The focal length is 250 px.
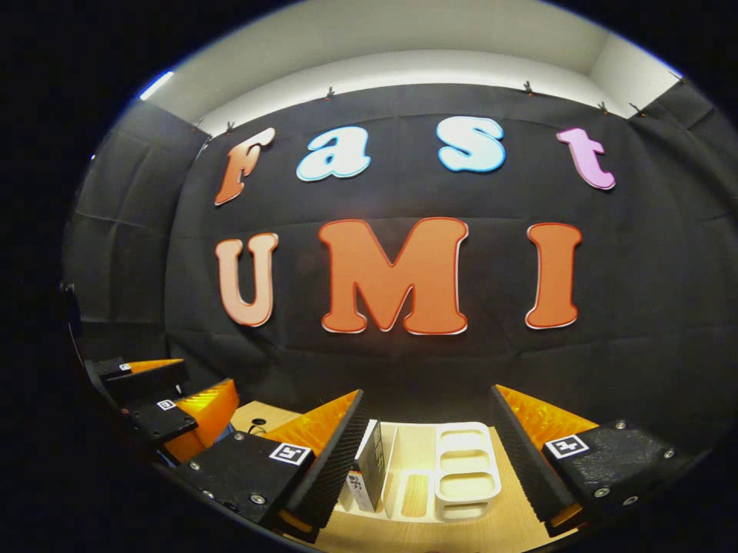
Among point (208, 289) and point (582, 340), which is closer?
point (582, 340)

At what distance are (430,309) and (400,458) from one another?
1.280 feet

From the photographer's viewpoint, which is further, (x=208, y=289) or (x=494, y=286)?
(x=208, y=289)

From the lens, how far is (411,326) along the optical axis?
55.0cm

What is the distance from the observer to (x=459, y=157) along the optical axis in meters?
0.547

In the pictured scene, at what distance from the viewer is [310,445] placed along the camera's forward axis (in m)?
0.081

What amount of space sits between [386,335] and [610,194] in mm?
809

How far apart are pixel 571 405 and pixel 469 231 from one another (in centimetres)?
65.9

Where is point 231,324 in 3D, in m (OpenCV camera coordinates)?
(-0.447, 0.164, 0.687)

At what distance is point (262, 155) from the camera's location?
2.389 feet

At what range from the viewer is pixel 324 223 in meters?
0.618

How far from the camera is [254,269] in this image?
0.672m

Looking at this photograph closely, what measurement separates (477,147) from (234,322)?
3.007ft

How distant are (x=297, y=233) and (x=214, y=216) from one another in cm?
36.0

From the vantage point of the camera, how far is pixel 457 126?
565 mm

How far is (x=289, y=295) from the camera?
63.7 centimetres

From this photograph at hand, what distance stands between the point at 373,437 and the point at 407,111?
96.4cm

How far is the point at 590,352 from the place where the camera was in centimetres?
43.0

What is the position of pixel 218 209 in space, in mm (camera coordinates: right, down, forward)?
(-529, -256, 703)

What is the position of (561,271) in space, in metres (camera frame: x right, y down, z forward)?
(0.456, -0.017, 0.457)
